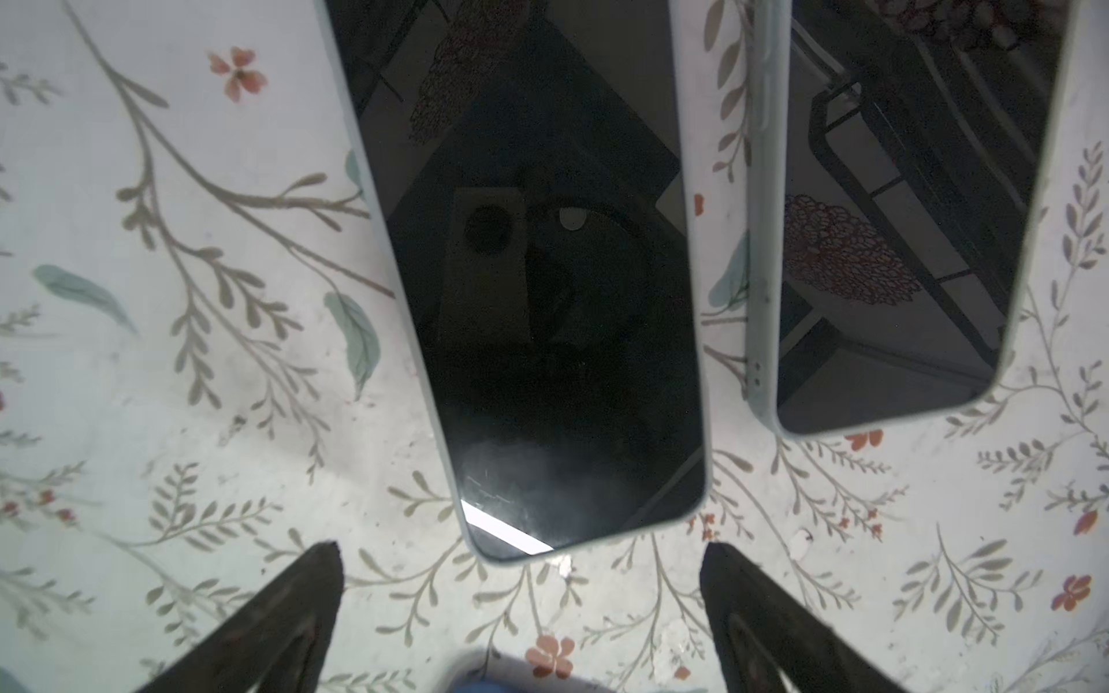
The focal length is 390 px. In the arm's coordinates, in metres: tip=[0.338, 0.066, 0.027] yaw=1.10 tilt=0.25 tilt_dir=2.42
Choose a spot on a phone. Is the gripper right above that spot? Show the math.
Phone: pixel (521, 138)
Going straight down, the gripper lands at: (514, 521)
Gap right in the picture: about 0.001 m
Gap up in the picture: about 0.093 m
Picture right, in the arm's axes = (cos(yaw), sin(yaw)) = (cos(1.10), sin(1.10)) = (0.454, 0.891)
Picture up, in the arm's axes = (-sin(yaw), cos(yaw)) = (-0.891, 0.454)
Move = gap right * picture right + gap up * picture up = 0.001 * (0.454, 0.891) + 0.093 * (-0.891, 0.454) = (-0.082, 0.043) m
Target = tip + move = (0.338, 0.066) + (-0.082, 0.043) = (0.256, 0.109) m
Distance to move = sqrt((-0.082)^2 + 0.043^2) = 0.093 m
Lined up (within 0.02 m)? 0.093 >= 0.02, so no
